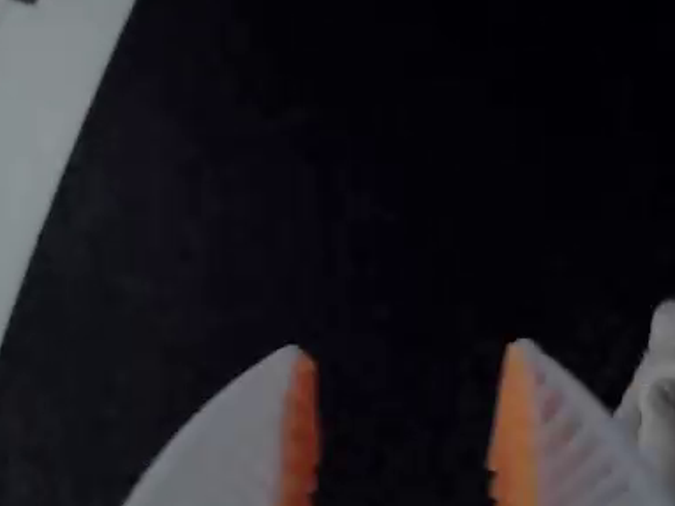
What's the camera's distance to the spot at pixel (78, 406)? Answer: ~42 centimeters.
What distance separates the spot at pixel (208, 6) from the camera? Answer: ~41 centimeters.
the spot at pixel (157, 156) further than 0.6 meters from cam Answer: No.
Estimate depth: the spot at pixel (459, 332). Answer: ~30 centimeters.
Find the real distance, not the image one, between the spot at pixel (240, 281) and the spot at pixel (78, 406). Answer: ~12 centimeters.
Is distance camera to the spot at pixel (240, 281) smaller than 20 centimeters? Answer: No.
